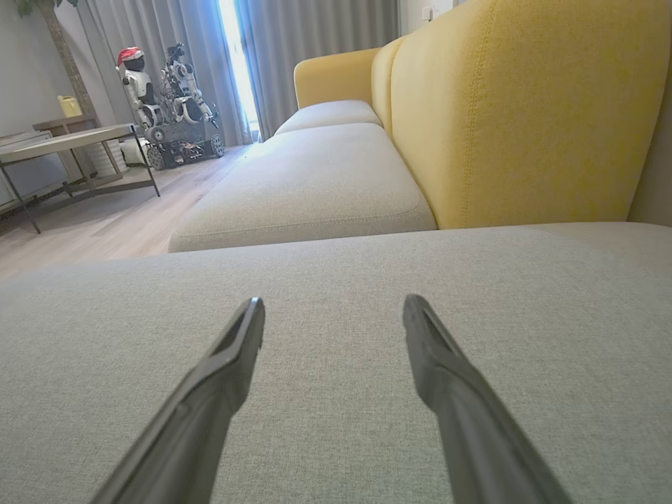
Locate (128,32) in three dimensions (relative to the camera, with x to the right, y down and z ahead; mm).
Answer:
(-2004, -2121, 3373)

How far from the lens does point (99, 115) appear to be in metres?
3.372

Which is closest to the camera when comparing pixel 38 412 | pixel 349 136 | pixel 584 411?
pixel 584 411

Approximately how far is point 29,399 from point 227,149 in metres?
3.744

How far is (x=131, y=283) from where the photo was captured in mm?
442

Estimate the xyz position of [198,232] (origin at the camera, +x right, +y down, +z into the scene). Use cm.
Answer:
(-28.4, -4.1, 70.9)

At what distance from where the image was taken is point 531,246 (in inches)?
16.14

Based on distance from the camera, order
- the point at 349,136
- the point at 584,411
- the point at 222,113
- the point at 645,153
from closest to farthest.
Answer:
the point at 584,411, the point at 645,153, the point at 349,136, the point at 222,113

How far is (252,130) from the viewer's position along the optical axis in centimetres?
381.5

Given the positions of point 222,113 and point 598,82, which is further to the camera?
point 222,113

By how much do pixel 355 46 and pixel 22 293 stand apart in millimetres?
3673

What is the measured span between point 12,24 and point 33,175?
1311 millimetres

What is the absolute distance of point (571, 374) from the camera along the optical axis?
23.6 centimetres

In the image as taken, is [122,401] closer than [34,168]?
Yes

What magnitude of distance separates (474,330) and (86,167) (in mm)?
3398

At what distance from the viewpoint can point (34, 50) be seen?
2739 mm

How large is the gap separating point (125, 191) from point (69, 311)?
2636 millimetres

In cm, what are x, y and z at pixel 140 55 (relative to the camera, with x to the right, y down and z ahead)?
(-184.4, -185.1, 329.8)

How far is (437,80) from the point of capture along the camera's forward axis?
67.2cm

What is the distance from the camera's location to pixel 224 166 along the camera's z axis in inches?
116.15

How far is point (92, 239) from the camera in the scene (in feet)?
5.788

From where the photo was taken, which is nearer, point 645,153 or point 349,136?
point 645,153

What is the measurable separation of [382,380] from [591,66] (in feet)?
1.771
